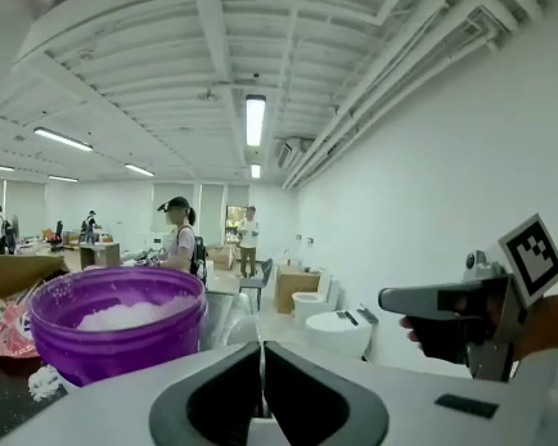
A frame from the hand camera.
- In this image, which is closer: point [298, 160] or point [238, 115]?
= point [238, 115]
- distance from camera to point [385, 354] in meters? Digits only.
= 1.45
- Which is at a greater distance from the camera, point [94, 180] or point [341, 246]?
= point [94, 180]
- Please report the distance between the lens and point [145, 201]. Answer in meters. Digits only.
= 4.31
- How far does point [106, 190] lie from the point of view of this shot in meters? Digits only.
= 4.04
- What is the true 3D distance from point [298, 160] to point [106, 190] in meters? Digits only.
= 4.98
- Could you tell me how far apart point [238, 115] and point [385, 354] really are in meters? Digits only.
= 3.14
